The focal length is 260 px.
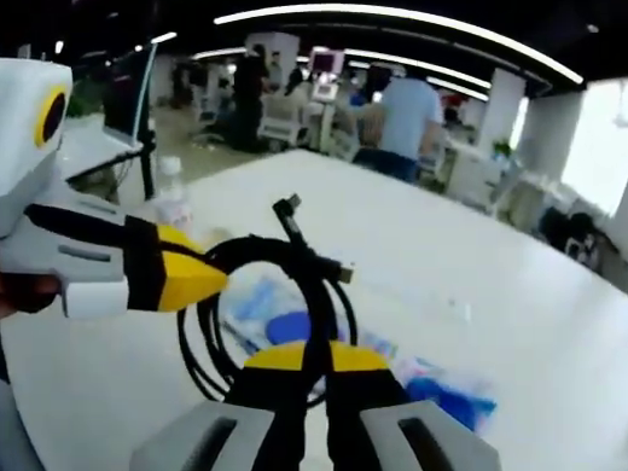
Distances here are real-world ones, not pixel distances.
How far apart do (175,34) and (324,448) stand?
6137 millimetres

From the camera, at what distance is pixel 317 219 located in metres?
0.58

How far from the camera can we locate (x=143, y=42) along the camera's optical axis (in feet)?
1.28

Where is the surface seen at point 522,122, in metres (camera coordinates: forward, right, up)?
(3.643, 4.390, 2.345)

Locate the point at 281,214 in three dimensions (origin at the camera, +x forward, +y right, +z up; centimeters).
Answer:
(14.8, -1.9, 1.2)

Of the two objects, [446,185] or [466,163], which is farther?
[446,185]

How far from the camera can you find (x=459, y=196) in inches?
104.41

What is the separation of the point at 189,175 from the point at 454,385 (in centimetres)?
286.4

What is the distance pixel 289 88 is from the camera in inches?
101.12

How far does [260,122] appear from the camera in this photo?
9.799 ft

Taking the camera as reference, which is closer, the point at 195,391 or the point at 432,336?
the point at 195,391

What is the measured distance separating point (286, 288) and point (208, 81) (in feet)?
15.85

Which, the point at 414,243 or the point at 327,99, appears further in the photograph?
the point at 327,99

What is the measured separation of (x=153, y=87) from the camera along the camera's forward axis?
12.543ft

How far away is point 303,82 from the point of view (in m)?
2.65

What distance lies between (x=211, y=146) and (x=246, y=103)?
0.90 meters

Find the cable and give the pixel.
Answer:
[266, 309]

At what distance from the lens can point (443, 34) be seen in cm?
319.0
